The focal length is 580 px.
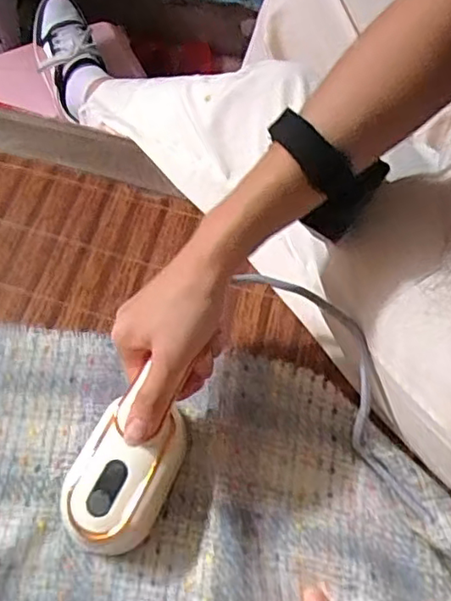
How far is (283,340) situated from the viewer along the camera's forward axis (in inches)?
20.62

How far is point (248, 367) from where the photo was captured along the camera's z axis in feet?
1.68

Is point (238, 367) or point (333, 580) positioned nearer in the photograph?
point (333, 580)

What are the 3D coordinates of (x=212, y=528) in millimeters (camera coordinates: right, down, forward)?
(-12, 166, 460)

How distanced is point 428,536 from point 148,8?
1.01 meters

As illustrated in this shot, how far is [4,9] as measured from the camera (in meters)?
0.99

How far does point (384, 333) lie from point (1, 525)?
0.32 meters

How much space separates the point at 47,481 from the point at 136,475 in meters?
0.09

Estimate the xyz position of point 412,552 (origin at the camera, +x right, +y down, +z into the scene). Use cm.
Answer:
(13.1, 17.7, 46.5)

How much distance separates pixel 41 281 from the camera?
1.721 ft

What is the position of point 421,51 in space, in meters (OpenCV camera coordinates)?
(0.115, -0.147, 0.340)

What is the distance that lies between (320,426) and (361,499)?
0.06 m

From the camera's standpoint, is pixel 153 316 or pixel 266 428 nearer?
pixel 153 316

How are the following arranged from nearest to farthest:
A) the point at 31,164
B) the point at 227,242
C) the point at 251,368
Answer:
the point at 227,242
the point at 251,368
the point at 31,164

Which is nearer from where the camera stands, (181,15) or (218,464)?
(218,464)

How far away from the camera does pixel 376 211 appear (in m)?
0.44

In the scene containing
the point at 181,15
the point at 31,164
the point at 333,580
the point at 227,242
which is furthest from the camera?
the point at 181,15

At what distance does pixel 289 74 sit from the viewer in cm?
51.2

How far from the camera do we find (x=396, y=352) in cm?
43.1

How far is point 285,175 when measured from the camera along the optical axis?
1.214ft

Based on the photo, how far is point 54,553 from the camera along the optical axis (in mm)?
453

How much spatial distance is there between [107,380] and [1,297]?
12.5 cm

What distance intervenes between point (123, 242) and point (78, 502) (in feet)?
0.77
